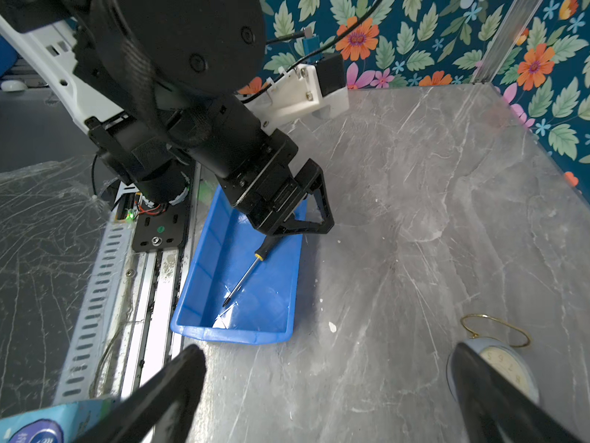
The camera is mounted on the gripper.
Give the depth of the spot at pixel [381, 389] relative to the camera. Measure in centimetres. The spot at pixel [381, 389] sits about 29.5 centimetres away.
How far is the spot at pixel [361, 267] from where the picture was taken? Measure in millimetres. Estimated at 368 millimetres.
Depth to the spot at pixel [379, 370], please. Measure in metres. Roughly 0.305 metres.
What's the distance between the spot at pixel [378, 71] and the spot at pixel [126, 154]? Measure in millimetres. I'd say 584 millimetres.
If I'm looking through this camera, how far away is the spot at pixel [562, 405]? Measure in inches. Close to 10.7 inches.
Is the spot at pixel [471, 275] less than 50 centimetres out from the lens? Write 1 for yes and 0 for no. 1
